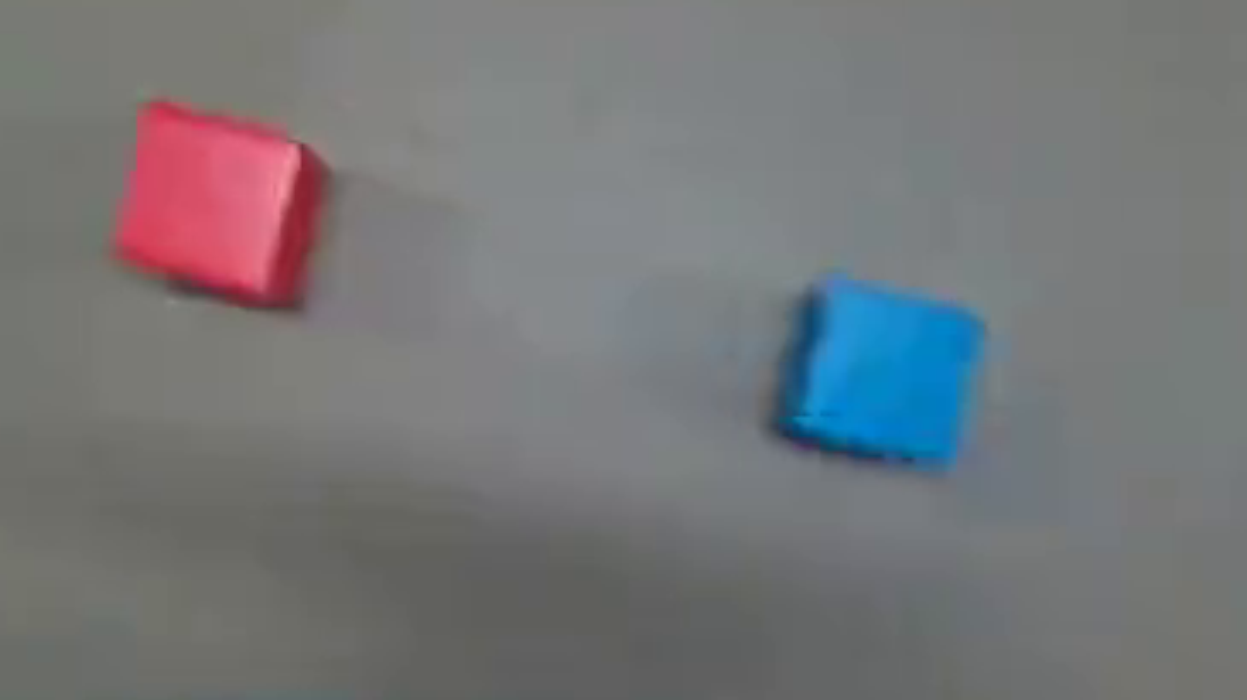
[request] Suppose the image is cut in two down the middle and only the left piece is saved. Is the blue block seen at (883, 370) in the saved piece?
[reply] no
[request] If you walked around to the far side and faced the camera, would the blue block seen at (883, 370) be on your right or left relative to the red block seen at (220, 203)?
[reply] left
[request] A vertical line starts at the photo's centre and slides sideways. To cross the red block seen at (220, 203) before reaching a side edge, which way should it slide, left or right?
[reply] left
